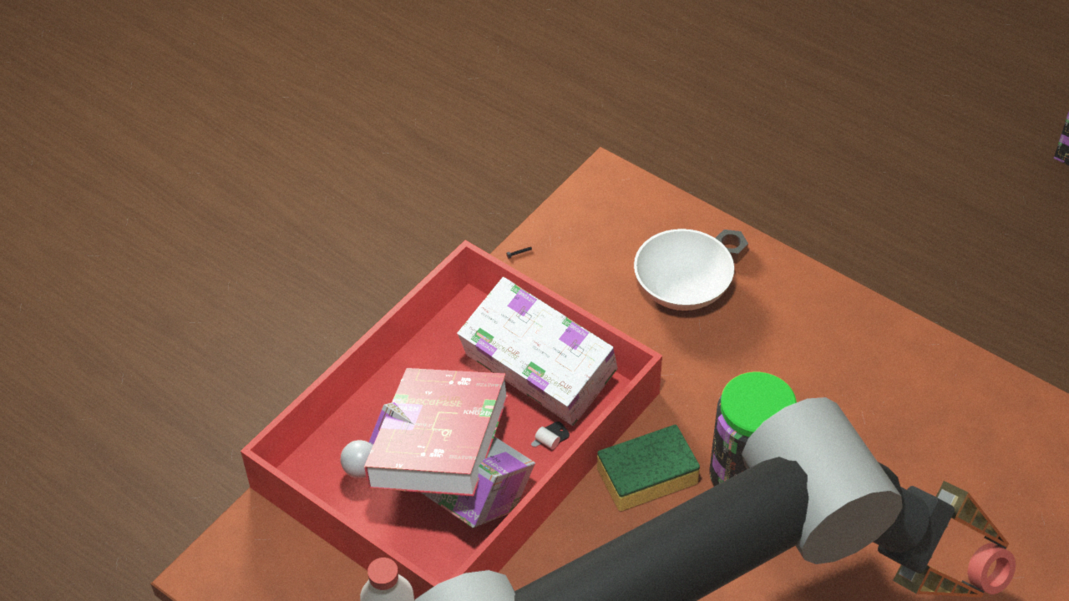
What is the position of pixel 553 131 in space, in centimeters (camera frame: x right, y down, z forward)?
(3.6, -32.2, 320.0)

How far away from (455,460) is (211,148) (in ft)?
5.023

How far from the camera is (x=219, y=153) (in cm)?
317.4

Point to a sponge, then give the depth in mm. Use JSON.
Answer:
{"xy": [648, 467], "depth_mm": 1923}

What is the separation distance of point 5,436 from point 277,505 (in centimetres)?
100.9

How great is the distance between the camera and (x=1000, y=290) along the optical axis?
293.6 cm

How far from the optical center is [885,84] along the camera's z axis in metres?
3.270

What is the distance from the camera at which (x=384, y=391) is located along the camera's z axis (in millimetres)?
2038

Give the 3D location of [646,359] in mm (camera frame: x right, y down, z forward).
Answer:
(133, 70, 1990)

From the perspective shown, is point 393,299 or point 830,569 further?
point 393,299

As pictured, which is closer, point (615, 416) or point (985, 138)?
point (615, 416)

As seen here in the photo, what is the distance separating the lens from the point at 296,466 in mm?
1971

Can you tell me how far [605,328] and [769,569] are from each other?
0.346 m

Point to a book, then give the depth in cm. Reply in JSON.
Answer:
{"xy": [438, 432], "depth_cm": 186.0}

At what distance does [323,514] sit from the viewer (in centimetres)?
185.8

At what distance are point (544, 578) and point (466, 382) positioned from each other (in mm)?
516

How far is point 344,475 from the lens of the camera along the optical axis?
6.435 ft

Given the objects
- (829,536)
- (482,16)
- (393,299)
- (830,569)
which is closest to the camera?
(829,536)

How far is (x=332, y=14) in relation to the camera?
3422 millimetres
